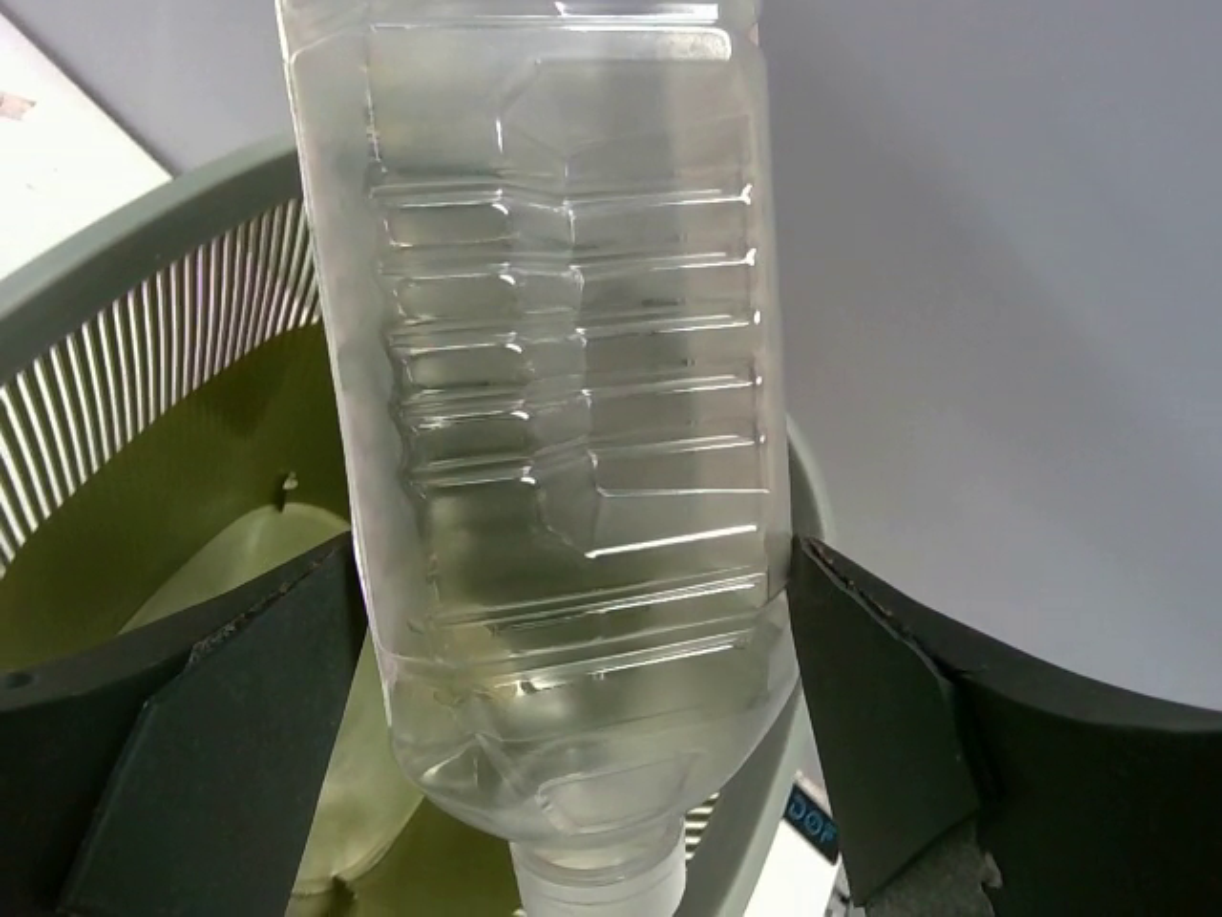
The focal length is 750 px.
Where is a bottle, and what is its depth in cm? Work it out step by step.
Position in the image: (537, 172)
Endpoints: (347, 464), (784, 440)
Span in pixels = √((784 - 347)² + (464 - 440)²) = 438 px
Physical span ≈ 8.0 cm
Distance from the camera = focal length · physical span / span in pixels = 750 · 8.0 / 438 = 13.7 cm
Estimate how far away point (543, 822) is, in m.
0.135
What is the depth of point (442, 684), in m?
0.133
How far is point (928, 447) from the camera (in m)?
0.389
